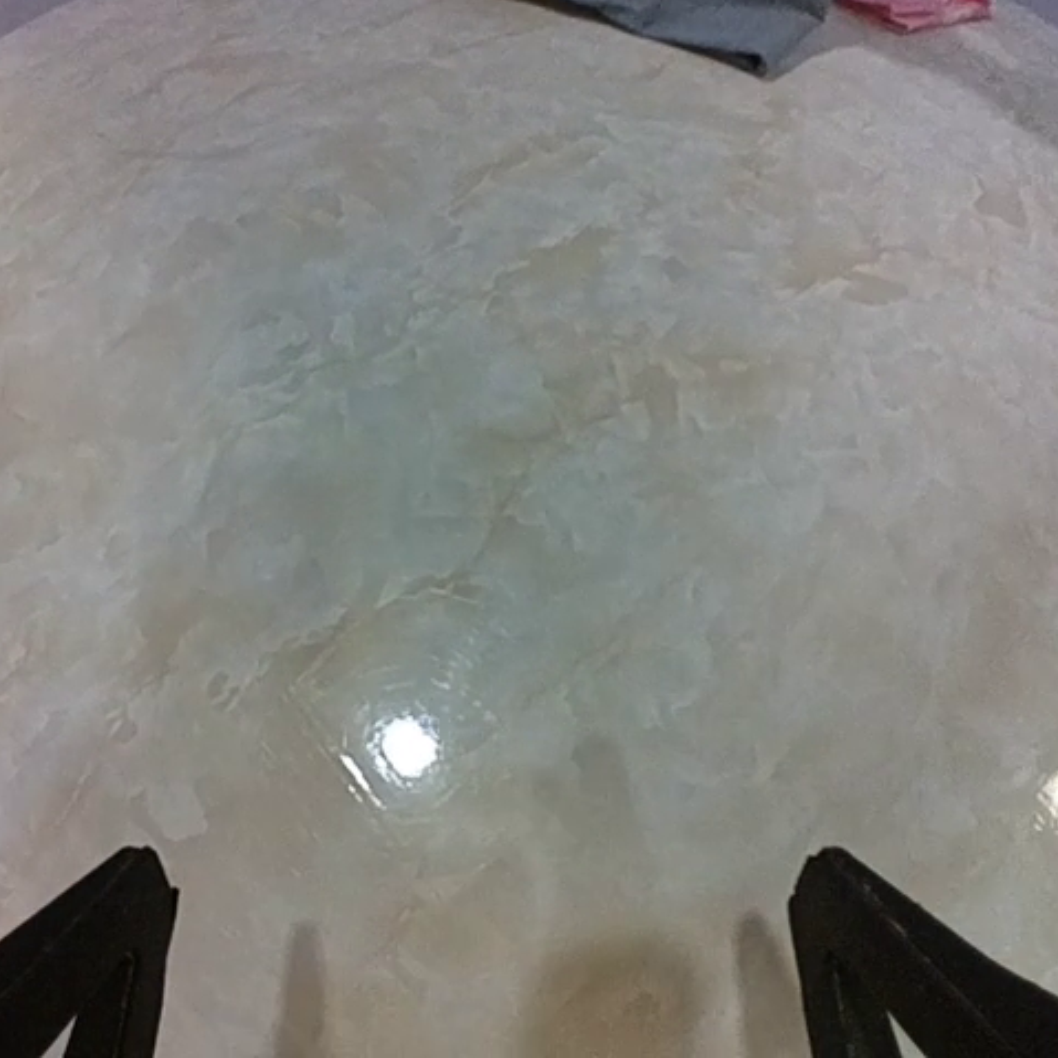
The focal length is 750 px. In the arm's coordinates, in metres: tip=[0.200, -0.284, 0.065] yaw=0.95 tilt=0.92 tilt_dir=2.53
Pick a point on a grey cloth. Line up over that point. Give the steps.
Grey cloth: at (752, 32)
Spot straight below the gripper: (481, 897)
Gap right in the picture ≈ 0.132 m
Gap up in the picture ≈ 0.356 m
Picture right, in the arm's axes = (cos(yaw), sin(yaw)) = (cos(0.95), sin(0.95)) = (0.582, 0.813)
Picture up, in the arm's axes = (-sin(yaw), cos(yaw)) = (-0.813, 0.582)
Move = gap right × picture right + gap up × picture up = 0.132 × (0.582, 0.813) + 0.356 × (-0.813, 0.582) = (-0.213, 0.315) m
Target = tip + move = (0.200, -0.284) + (-0.213, 0.315) = (-0.013, 0.031) m
Distance to move = √((-0.213)² + 0.315²) = 0.380 m
Lined up before the move (within 0.02 m)? 0.380 ≥ 0.02, so no
